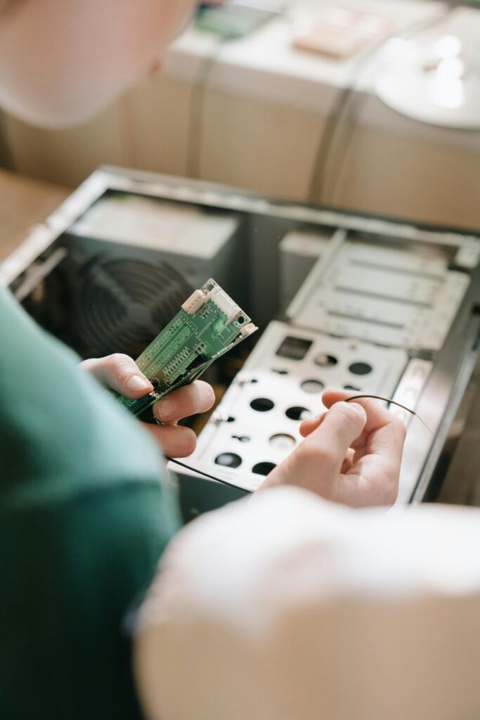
Between the green circuit board and the cooling fan, which is further from where the shot was taken?
Answer: the cooling fan
Between the point at (x=20, y=498) and the point at (x=450, y=98), which is further from where the shot was taken?
Answer: the point at (x=450, y=98)
If I'm looking through this camera, how far away is the point at (x=178, y=264)?
Answer: roughly 1048 mm
